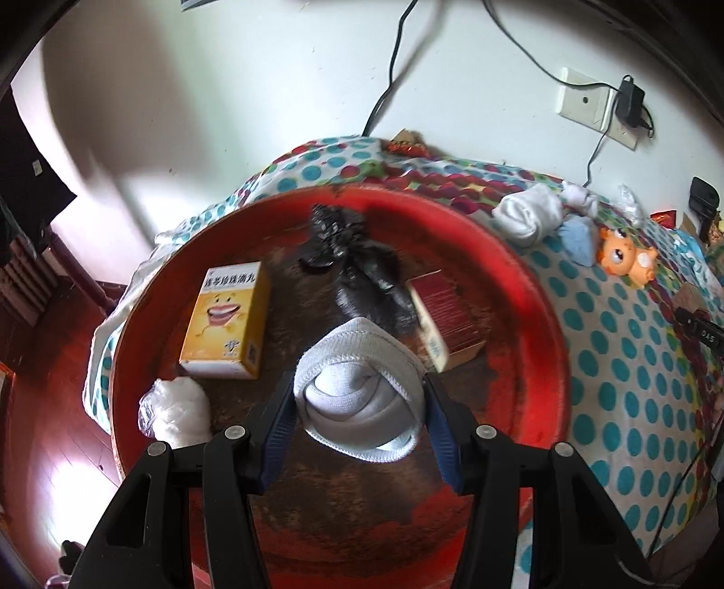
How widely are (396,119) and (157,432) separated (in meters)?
0.461

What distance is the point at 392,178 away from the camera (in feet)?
1.078

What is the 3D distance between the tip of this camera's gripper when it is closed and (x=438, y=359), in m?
0.065

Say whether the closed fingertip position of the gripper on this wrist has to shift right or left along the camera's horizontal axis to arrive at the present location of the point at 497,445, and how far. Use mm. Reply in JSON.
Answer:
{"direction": "right", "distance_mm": 39}

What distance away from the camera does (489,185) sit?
324mm

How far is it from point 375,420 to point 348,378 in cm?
1.8

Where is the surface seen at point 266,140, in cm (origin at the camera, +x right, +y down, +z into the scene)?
(-16.7, -29.5, 40.7)

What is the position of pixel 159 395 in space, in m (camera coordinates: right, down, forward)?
(-0.125, 0.055, 0.134)

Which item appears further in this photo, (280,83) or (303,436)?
(280,83)

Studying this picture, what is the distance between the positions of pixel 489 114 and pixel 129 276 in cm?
135.5

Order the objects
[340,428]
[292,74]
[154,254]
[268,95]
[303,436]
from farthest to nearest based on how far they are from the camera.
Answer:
[154,254] → [268,95] → [292,74] → [303,436] → [340,428]

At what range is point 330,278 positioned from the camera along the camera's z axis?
233 millimetres

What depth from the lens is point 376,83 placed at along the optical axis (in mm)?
307

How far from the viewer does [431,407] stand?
0.094 meters

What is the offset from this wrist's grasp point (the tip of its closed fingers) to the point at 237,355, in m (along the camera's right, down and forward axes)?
(-0.076, -0.005, 0.029)

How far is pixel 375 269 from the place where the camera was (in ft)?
0.616

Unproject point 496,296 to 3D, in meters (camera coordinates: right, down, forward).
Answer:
(0.110, -0.009, 0.208)

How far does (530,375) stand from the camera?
0.540 feet

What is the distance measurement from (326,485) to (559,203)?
31.6 centimetres

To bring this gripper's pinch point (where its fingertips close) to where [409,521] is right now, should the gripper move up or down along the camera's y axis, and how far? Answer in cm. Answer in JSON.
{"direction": "down", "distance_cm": 8.7}

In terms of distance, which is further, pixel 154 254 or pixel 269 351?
pixel 154 254

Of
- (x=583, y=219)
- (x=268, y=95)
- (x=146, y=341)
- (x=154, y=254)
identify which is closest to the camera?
(x=146, y=341)

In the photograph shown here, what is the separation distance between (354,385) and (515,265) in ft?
0.529

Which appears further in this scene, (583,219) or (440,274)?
(583,219)

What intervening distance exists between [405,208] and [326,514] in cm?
25.1

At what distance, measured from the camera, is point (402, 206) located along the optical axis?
0.809ft

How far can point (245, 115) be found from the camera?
0.368 meters
